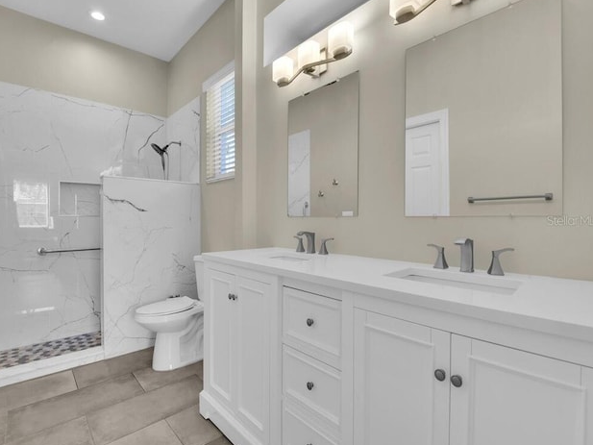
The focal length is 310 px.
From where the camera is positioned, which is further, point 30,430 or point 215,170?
point 215,170

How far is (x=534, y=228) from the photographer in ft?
3.59

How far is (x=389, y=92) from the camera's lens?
152 cm

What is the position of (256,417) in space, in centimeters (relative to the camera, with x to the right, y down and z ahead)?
(-19, 89, 141)

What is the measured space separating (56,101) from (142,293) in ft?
6.59

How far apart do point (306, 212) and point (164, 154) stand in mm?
2379

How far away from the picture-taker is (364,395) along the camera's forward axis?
0.96m

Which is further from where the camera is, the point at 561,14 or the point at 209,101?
the point at 209,101

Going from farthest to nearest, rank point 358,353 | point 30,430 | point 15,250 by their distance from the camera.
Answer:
1. point 15,250
2. point 30,430
3. point 358,353

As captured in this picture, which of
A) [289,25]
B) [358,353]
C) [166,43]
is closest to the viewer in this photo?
[358,353]

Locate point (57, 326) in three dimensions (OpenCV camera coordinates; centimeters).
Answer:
(-225, 97, 287)

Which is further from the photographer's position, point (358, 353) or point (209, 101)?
point (209, 101)

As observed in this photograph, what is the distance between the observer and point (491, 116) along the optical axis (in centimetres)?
118

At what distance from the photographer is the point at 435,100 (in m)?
1.34

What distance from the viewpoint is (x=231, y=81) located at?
2688 millimetres

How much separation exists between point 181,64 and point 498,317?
12.2 feet

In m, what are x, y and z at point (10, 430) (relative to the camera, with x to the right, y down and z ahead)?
(-1.56, 1.13, 1.67)

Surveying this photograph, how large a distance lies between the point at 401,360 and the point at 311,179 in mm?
1277

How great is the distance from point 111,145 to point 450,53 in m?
3.22

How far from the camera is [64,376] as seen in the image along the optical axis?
7.37 ft

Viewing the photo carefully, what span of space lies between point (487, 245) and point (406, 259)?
0.35 meters

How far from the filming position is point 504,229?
45.7 inches

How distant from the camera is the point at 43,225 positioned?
2793 millimetres
